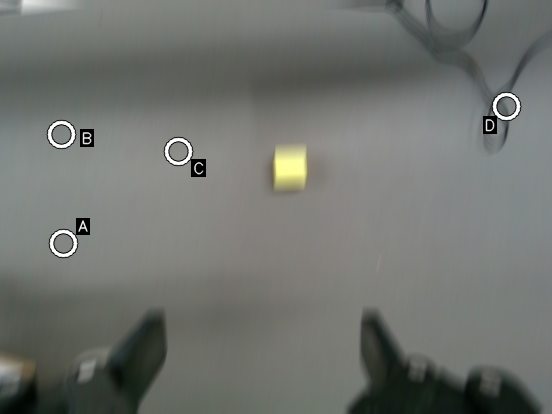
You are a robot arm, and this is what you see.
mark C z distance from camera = 0.595 m
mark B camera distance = 0.605 m
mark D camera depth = 0.552 m
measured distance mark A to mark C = 0.286 m
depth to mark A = 0.628 m
